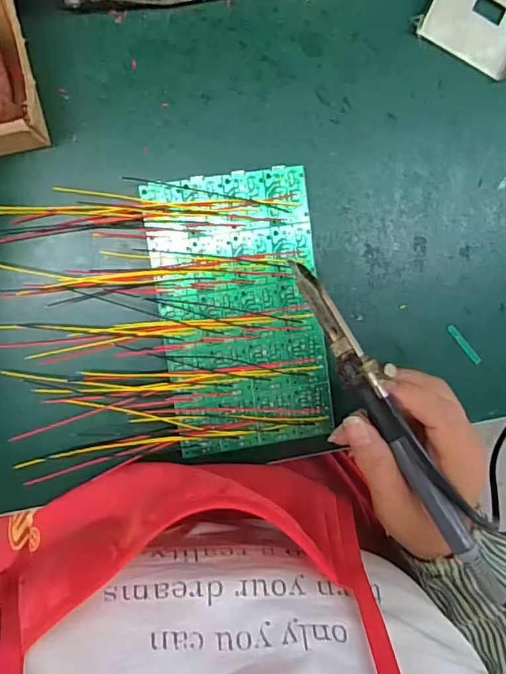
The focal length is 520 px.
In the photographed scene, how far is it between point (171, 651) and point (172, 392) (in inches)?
5.77

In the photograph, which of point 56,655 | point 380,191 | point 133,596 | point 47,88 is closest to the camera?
point 56,655

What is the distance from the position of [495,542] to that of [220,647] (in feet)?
0.584

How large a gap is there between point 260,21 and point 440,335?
0.239m

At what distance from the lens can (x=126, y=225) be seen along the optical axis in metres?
0.320

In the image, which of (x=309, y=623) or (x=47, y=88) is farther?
(x=47, y=88)

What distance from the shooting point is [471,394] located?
0.374 meters

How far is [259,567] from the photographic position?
0.932ft

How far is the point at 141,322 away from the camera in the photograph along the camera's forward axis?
32.6cm

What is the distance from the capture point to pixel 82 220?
0.318 m

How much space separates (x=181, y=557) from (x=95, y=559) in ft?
0.157

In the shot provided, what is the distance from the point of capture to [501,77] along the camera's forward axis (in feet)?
1.136

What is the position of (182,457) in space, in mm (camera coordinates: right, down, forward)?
(-46, 79, 342)

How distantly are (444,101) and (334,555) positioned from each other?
29.6cm

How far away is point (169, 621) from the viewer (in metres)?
0.253

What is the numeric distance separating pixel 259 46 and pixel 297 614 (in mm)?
332

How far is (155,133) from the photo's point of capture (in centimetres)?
32.4

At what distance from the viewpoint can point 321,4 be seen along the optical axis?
1.077ft

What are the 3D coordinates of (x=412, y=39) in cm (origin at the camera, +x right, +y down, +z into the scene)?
(10.4, -19.3, 33.6)

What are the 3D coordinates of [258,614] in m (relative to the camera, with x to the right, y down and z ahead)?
(0.003, 0.142, 0.265)

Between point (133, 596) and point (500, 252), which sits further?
point (500, 252)

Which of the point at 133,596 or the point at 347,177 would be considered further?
the point at 347,177

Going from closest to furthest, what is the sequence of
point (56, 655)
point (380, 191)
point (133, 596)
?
point (56, 655), point (133, 596), point (380, 191)
